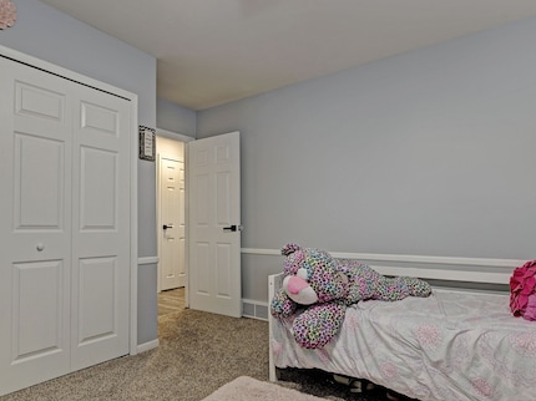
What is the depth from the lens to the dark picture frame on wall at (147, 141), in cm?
301.9
